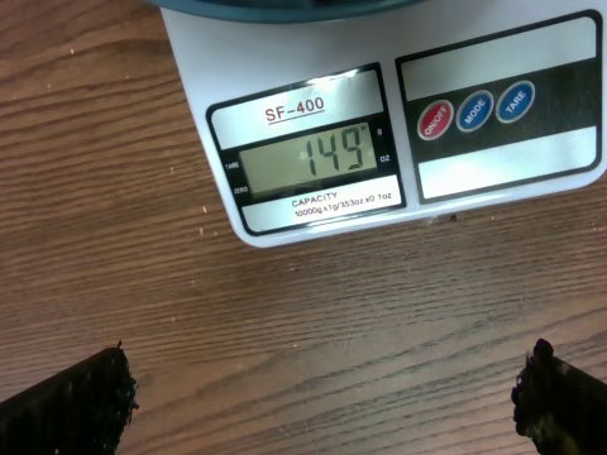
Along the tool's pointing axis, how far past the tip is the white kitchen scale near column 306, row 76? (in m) 0.087 m
